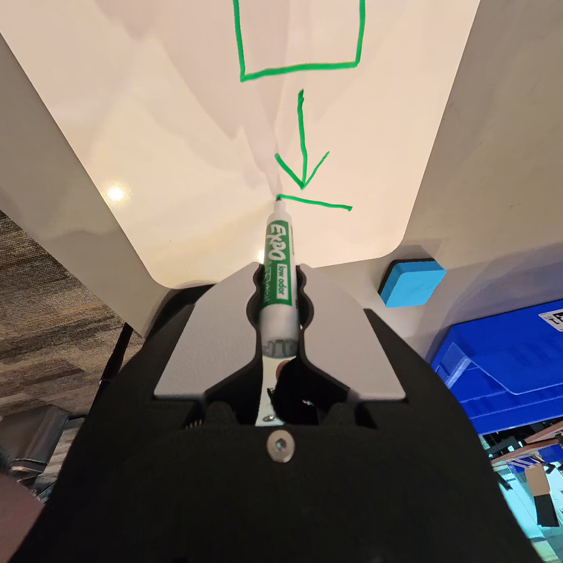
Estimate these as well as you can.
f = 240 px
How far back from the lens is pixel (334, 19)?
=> ~11.8 centimetres
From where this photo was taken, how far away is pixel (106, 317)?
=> ~126.3 centimetres
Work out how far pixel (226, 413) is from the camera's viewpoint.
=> ~5.8 centimetres
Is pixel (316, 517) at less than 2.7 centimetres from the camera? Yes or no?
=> no
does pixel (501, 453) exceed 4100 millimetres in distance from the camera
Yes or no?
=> no
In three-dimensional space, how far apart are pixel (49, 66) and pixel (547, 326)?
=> ~52.8 centimetres
